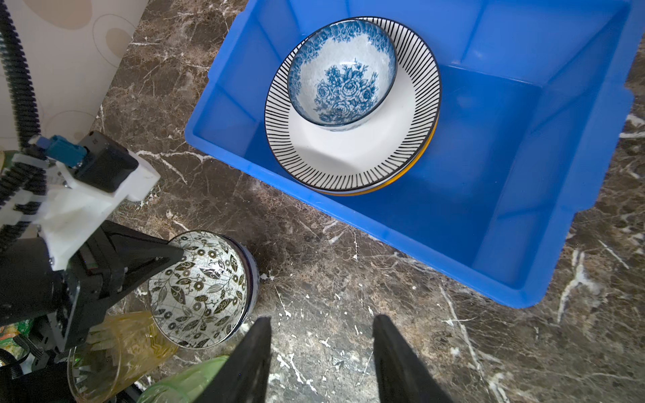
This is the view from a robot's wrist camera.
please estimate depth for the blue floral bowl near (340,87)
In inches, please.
It's 11.2 inches away.

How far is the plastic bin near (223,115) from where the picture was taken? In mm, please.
It's roughly 293 millimeters from the lens.

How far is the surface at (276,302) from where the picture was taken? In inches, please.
Its depth is about 11.9 inches.

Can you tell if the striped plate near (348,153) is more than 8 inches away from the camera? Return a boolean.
true

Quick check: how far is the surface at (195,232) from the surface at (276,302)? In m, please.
Estimated: 0.132 meters.

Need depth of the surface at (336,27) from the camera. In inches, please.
I'd say 9.9 inches.

